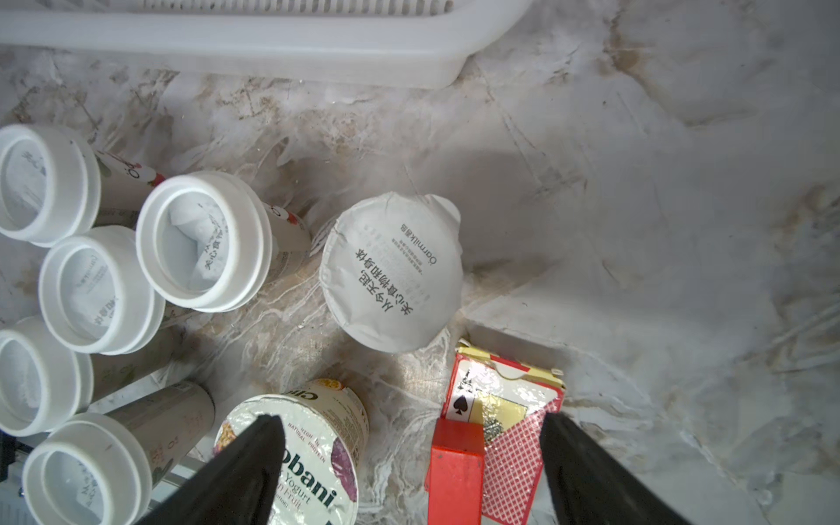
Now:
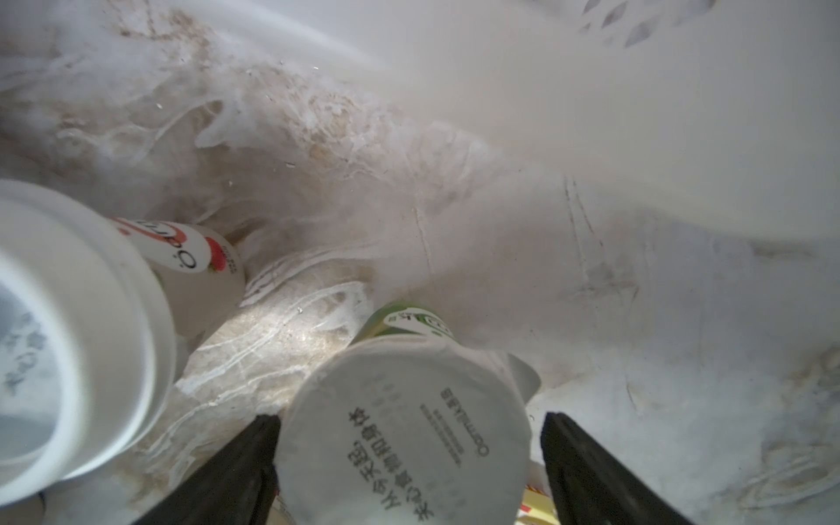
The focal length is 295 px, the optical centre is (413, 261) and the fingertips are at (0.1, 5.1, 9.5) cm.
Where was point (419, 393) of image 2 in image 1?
[389, 231]
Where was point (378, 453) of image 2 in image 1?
[375, 276]
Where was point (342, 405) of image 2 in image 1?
[351, 249]
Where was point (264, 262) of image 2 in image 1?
[320, 224]
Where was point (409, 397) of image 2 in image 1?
[385, 235]
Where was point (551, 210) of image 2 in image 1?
[498, 141]
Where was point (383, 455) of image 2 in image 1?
[378, 276]
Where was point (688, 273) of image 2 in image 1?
[628, 157]
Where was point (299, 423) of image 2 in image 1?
[331, 266]
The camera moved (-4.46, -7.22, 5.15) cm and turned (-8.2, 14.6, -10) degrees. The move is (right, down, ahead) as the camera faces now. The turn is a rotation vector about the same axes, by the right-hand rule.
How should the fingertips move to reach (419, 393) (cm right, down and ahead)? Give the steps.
Match in image 1: (389, 231)
Lens distortion: small
With the camera's turn undone = (389, 231) rotated by (8.2, -14.6, 10) degrees = (319, 174)
Disparity in y = 174 - 393 = -219 px
Pixels from centre = 174 - 261 = -87 px
Depth = (focal length × move down - pixels from centre × move ahead) / disparity = (295 × (-7.22) - (-87) × 5.15) / (-219) = (-2129.9 - (-448.05)) / (-219) = -1681.85 / (-219) = 7.7 cm
Right of the camera ≈ 0.2 cm
Down from the camera ≈ 3.2 cm
Offset = (right, down, depth) - fingertips = (0.2, 3.2, 7.7) - (0.1, 5.1, 9.5) = (0.1, -1.9, -1.8) cm
Between the fingers? no
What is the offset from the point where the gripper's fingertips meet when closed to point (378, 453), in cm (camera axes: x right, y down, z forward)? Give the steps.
Match in image 1: (375, 276)
Lens distortion: small
With the camera's turn undone = (375, 276) rotated by (8.2, -14.6, 10) degrees = (296, 219)
Disparity in y = 219 - 453 = -234 px
Pixels from centre = 219 - 261 = -42 px
Depth = (focal length × move down - pixels from centre × move ahead) / disparity = (295 × (-7.22) - (-42) × 5.15) / (-234) = (-2129.9 - (-216.3)) / (-234) = -1913.6 / (-234) = 8.2 cm
Right of the camera ≈ -1.0 cm
Down from the camera ≈ 5.0 cm
Offset = (right, down, depth) - fingertips = (-1.0, 5.0, 8.2) - (0.1, 5.1, 9.5) = (-1.1, -0.1, -1.3) cm
Between the fingers? yes
